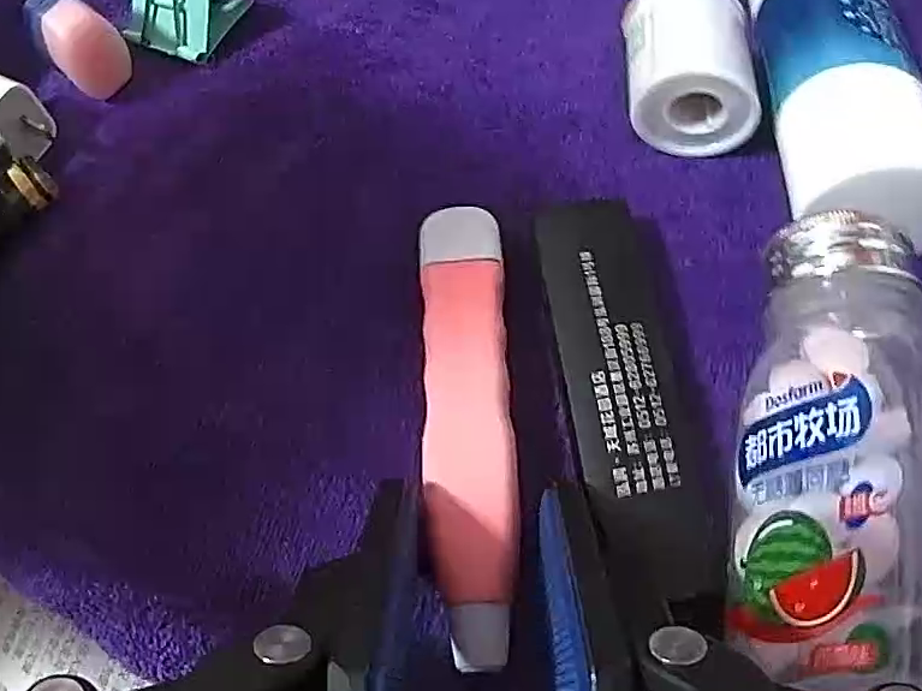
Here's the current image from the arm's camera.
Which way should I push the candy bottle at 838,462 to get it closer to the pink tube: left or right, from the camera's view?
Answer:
Left.
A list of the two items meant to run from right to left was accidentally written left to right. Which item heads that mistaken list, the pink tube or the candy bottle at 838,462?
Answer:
The pink tube.
